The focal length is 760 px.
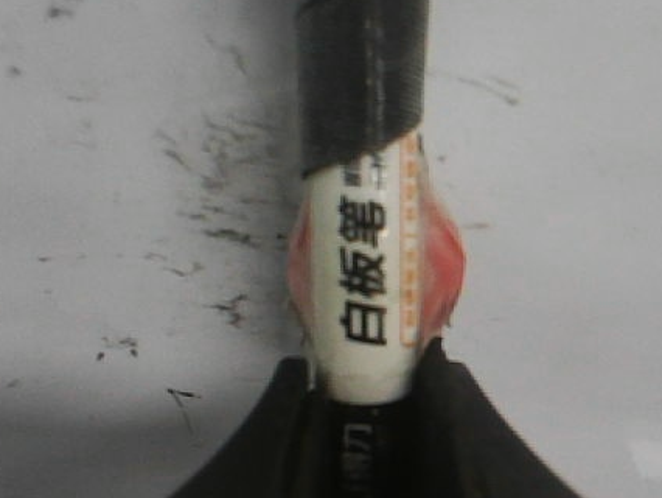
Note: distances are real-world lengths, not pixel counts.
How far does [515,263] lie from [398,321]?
0.144ft

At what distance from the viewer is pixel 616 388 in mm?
156

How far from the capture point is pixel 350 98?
4.08 inches

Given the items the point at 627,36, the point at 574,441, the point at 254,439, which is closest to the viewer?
the point at 254,439

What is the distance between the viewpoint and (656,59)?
0.428 ft

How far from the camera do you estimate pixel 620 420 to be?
0.520 feet

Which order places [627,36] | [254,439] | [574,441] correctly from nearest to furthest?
1. [254,439]
2. [627,36]
3. [574,441]

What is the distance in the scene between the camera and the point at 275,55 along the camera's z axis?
13.5cm

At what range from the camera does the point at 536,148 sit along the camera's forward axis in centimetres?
13.8

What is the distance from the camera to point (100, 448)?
0.17m

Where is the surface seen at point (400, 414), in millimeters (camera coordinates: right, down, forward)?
(11, 25, 115)

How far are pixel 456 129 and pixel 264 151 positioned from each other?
36 millimetres

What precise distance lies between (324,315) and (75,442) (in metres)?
0.08

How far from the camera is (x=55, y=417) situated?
16.8cm

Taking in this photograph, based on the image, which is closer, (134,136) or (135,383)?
(134,136)

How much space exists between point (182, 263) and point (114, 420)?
41 millimetres

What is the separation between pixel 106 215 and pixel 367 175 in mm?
65

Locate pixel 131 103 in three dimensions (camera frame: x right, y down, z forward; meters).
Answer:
(-0.036, -0.026, 0.141)

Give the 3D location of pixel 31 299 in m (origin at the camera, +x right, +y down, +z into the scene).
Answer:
(-0.060, 0.010, 0.158)

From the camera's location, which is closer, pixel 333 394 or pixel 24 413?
pixel 333 394

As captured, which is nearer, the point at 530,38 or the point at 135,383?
the point at 530,38

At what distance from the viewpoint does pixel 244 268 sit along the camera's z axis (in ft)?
0.50

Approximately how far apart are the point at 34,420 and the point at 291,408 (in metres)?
0.09
